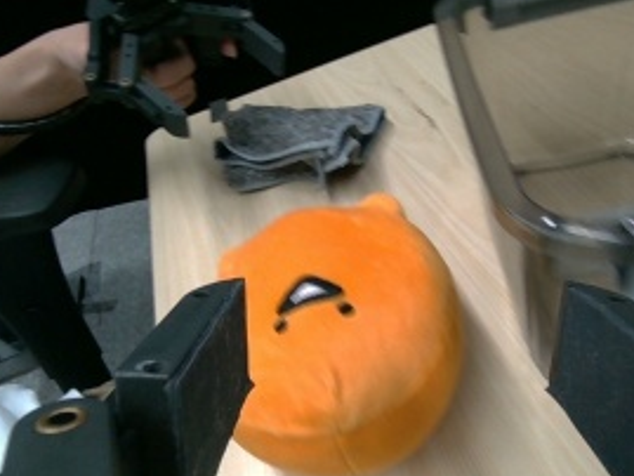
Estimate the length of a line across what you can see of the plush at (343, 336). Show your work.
Physical span: about 12.3 cm
Edges: (332, 207), (356, 475)
Span in the image = sqrt((356 - 332)^2 + (475 - 207)^2) = 269 px
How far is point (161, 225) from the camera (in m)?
0.45
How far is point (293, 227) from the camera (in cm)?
24.2
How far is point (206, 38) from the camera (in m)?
0.39
